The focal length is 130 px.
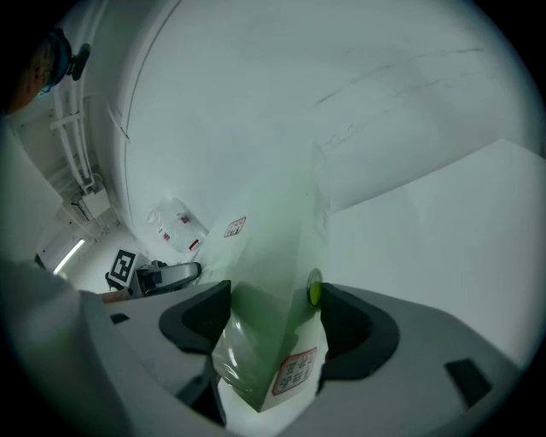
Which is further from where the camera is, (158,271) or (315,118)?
(315,118)

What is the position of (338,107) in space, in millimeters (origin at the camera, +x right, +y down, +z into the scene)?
(229, -391, 348)

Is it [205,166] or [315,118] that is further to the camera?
[205,166]

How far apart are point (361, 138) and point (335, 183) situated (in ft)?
0.680

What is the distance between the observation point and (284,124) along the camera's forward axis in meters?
0.440

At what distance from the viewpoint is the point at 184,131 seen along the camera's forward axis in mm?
560

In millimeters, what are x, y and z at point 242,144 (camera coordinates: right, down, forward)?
(-143, -336, 536)

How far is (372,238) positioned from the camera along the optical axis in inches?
9.10

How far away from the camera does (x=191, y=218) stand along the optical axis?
1.000 meters

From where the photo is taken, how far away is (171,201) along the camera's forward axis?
91.9 cm

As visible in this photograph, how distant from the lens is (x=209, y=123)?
0.506 metres

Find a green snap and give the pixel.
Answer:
[315,291]

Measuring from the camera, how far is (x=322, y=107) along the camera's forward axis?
0.365m

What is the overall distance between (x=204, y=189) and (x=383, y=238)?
2.986 feet

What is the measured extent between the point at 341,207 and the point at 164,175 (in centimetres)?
125.7

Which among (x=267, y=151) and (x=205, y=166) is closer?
(x=267, y=151)

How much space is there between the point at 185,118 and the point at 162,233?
2.771 feet

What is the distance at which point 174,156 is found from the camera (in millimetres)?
683
